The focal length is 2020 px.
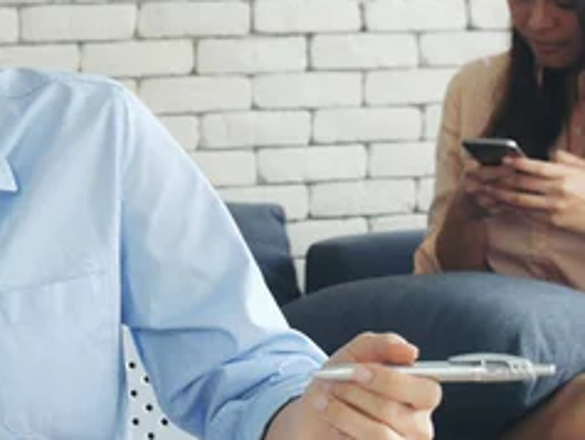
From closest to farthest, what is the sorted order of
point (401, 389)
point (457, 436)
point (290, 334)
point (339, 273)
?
point (401, 389) → point (290, 334) → point (457, 436) → point (339, 273)

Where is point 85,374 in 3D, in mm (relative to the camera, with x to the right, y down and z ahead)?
(-196, 146, 1915)

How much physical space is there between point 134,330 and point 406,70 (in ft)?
7.26

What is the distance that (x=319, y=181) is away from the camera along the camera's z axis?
13.3 ft

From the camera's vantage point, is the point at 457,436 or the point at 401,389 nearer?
the point at 401,389

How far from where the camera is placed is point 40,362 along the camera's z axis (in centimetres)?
188

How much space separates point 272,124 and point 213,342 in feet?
6.92

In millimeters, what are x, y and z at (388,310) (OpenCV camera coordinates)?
(151, 141, 3216)

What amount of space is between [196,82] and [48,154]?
202 cm

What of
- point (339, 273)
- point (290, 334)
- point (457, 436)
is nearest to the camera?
point (290, 334)

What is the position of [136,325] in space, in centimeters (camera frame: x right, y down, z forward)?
(-15, 10, 195)

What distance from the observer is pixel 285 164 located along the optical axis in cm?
402

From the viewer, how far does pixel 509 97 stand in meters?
3.51

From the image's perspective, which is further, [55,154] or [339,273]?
[339,273]

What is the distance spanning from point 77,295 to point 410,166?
2.29 metres

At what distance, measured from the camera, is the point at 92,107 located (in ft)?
6.36

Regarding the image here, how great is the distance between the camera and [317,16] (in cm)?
402

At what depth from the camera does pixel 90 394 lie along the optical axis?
75.6 inches

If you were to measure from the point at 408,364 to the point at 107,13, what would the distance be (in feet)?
7.66

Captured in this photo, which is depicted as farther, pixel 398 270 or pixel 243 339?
pixel 398 270

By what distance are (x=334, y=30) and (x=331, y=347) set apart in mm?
934

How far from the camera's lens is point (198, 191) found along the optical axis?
1955mm

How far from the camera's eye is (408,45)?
411cm
